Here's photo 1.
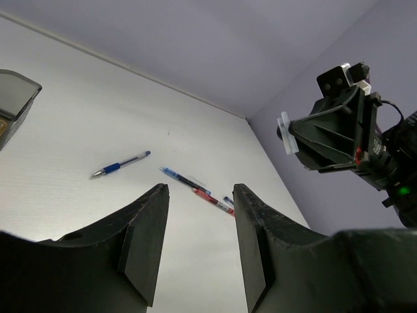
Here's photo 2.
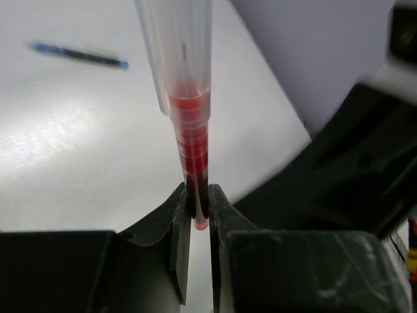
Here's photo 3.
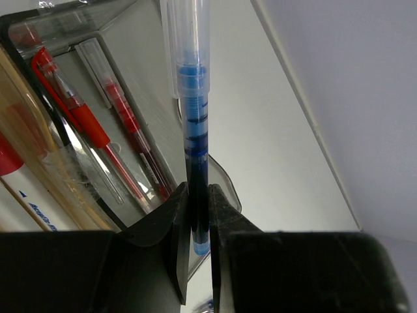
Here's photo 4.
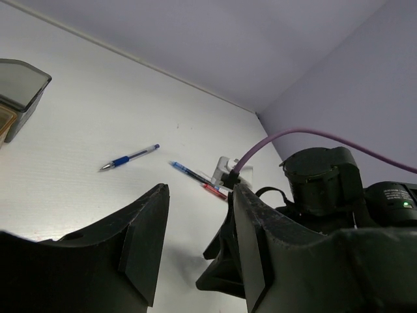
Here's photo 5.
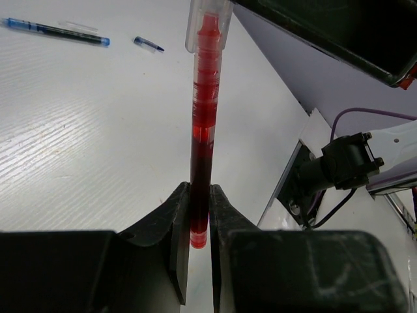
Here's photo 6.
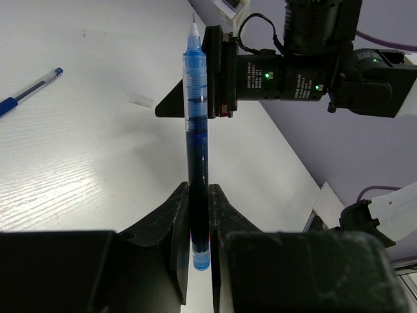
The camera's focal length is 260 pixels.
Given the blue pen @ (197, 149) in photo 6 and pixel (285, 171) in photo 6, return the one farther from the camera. Pixel (285, 171) in photo 6
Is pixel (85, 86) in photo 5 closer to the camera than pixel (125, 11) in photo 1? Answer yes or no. Yes
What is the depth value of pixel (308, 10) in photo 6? 240 mm
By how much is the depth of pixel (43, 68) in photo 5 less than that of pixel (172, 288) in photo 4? 58 mm
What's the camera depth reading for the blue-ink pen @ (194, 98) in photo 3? 101 mm
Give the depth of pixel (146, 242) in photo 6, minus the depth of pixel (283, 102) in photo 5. -555 mm
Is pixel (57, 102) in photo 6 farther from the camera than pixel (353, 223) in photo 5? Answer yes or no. No
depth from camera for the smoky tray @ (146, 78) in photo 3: 202 mm
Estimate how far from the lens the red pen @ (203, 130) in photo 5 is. 105 mm
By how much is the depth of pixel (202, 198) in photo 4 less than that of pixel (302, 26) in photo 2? 148 mm
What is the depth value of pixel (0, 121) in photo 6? 255 mm
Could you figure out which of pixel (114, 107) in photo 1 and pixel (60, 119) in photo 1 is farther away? Pixel (114, 107) in photo 1
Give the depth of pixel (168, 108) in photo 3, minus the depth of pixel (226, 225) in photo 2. 134 mm
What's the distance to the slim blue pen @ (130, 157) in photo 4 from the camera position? 418 mm
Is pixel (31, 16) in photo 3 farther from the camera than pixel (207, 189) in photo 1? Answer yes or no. No
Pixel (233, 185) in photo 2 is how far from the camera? 441 mm
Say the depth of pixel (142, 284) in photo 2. 56 mm
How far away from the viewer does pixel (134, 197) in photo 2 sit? 318 mm
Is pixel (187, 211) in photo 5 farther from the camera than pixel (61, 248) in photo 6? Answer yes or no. Yes
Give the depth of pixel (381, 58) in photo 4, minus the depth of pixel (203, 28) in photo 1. 115 mm
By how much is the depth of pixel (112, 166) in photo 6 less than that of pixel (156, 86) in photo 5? 62 mm
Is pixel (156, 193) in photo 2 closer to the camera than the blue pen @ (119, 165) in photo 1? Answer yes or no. Yes
